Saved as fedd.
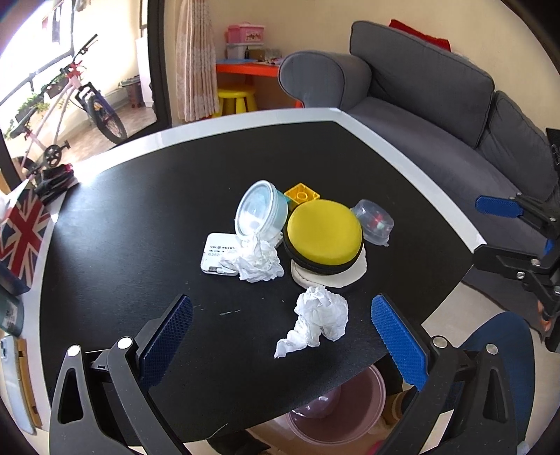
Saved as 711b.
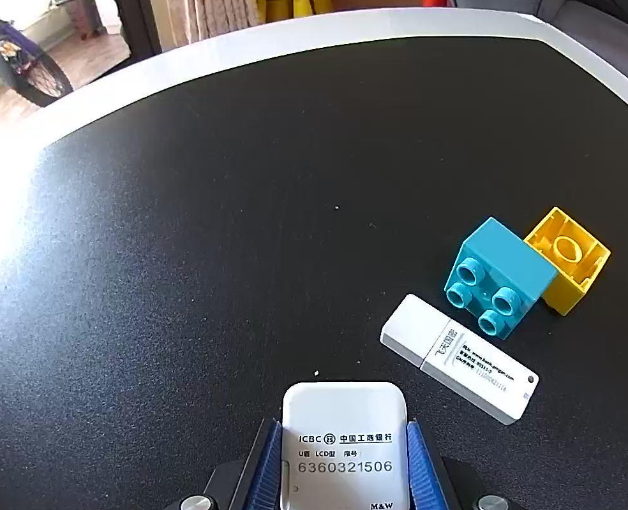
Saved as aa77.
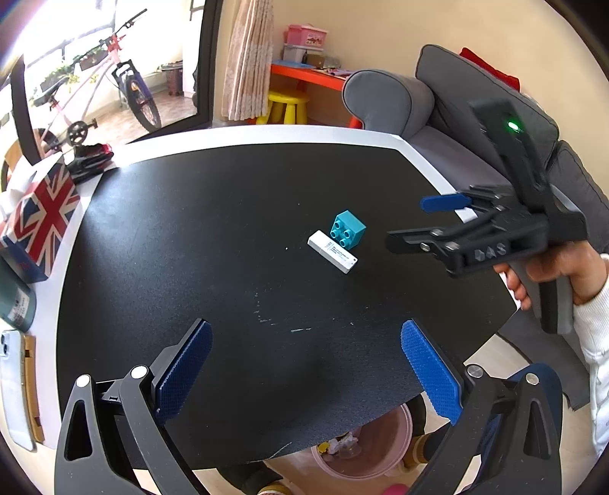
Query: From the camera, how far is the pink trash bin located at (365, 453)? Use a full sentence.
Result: The camera sees the pink trash bin located at (365, 453) at a depth of 41 cm.
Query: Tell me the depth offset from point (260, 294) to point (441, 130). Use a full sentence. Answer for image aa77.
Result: Along the optical axis, point (441, 130) is offset behind point (260, 294) by 64 cm.
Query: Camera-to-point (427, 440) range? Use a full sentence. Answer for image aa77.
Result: The depth of point (427, 440) is 37 cm.
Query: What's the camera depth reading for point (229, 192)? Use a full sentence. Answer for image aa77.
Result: Along the camera's viewing axis, point (229, 192) is 30 cm out.
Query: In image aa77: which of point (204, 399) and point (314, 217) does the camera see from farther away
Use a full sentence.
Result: Of the two, point (204, 399) and point (314, 217), the farther is point (314, 217).
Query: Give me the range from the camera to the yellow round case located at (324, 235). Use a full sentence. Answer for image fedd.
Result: The estimated depth of the yellow round case located at (324, 235) from the camera is 19 cm.
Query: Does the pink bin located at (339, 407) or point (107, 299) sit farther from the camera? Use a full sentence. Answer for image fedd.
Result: Seen from the camera, of the pink bin located at (339, 407) and point (107, 299) the further one is the pink bin located at (339, 407).
